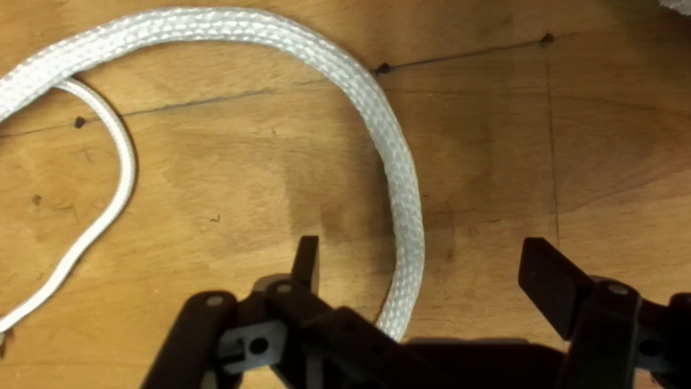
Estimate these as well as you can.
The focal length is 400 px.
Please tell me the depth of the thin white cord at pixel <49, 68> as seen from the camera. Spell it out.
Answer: Seventeen centimetres.
